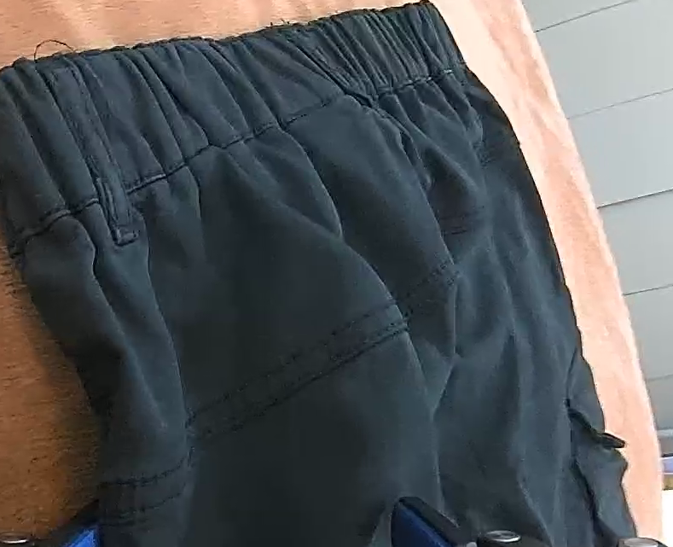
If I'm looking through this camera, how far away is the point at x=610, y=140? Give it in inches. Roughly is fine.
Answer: 101 inches
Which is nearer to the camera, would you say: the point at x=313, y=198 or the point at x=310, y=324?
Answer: The point at x=310, y=324
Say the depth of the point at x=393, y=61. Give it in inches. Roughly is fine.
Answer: 11 inches
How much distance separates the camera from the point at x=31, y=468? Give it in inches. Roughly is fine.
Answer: 5 inches
